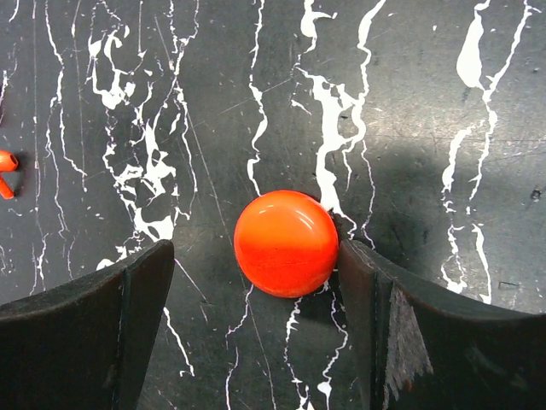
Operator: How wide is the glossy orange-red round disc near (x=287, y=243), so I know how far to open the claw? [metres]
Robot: 0.047
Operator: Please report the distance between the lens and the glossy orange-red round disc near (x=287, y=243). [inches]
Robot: 5.6
